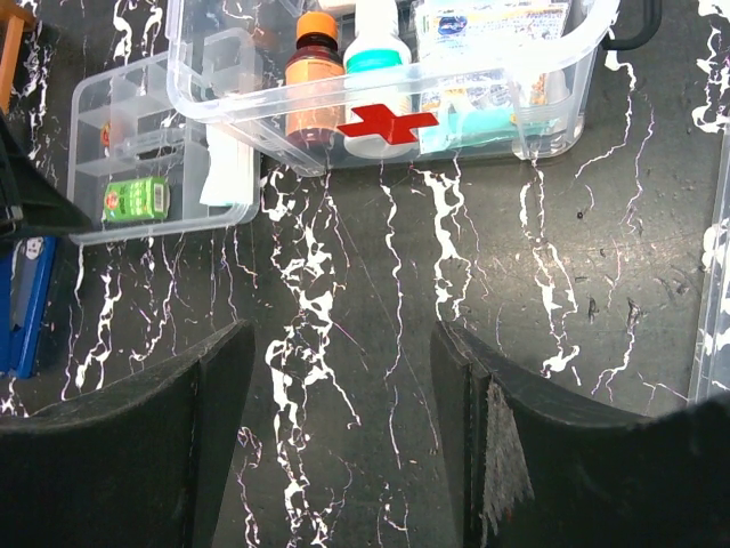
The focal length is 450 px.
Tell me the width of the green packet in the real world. Close to 3.5 cm.
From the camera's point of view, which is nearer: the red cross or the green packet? Should be the red cross.
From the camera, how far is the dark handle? It's about 26.8 cm away.
